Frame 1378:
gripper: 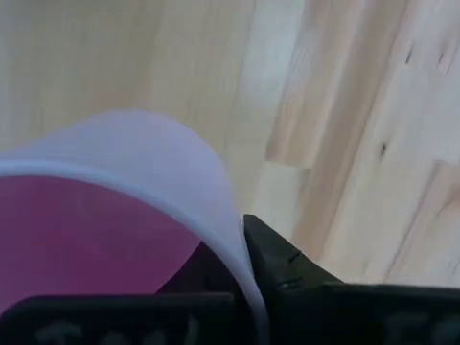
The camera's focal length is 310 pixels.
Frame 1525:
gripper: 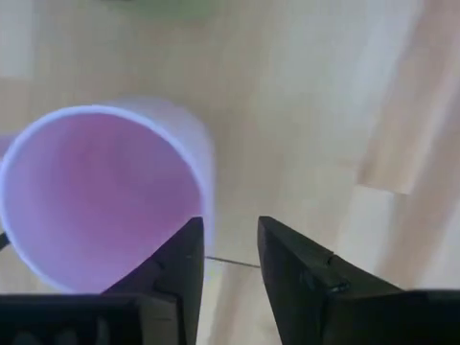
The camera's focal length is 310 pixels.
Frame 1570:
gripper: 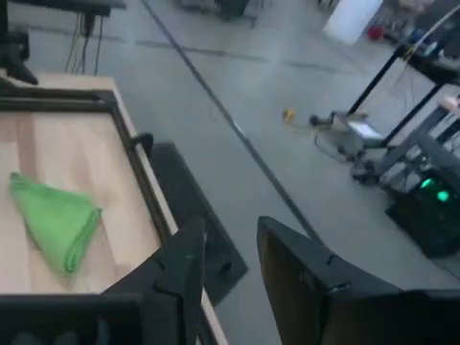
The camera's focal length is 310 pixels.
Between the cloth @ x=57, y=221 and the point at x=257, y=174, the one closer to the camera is the cloth @ x=57, y=221.
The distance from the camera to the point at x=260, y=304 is 1541 millimetres.
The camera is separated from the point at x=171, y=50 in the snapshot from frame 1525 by 226 millimetres.
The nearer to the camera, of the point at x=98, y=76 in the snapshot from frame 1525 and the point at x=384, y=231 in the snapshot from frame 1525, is the point at x=98, y=76 in the snapshot from frame 1525.
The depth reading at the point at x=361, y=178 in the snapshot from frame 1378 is 288 millimetres.
